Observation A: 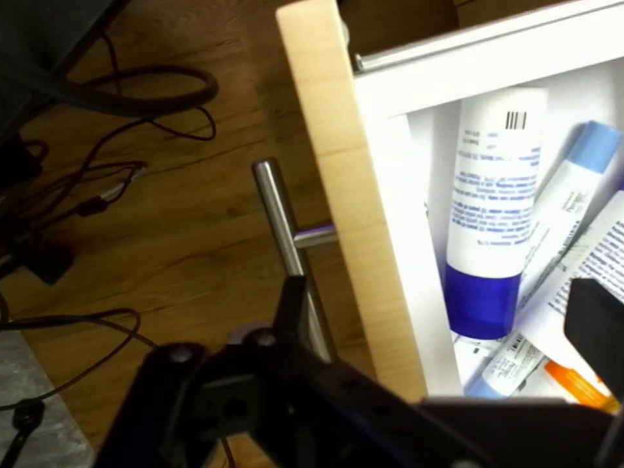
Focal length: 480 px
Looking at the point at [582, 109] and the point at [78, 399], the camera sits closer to the point at [582, 109].
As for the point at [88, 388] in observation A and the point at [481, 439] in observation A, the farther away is the point at [88, 388] in observation A.
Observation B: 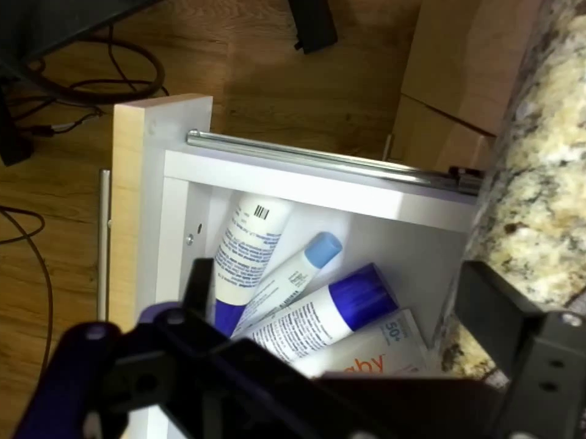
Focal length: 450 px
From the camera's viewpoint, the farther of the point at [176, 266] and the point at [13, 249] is the point at [13, 249].
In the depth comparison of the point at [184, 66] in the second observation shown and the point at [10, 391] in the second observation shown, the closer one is the point at [184, 66] in the second observation shown.
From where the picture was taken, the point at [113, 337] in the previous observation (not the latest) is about 1121 millimeters away.
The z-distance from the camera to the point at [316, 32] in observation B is 893 millimeters.
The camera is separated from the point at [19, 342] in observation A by 1141 millimeters.
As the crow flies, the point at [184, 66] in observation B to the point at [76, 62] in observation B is 259 millimeters.
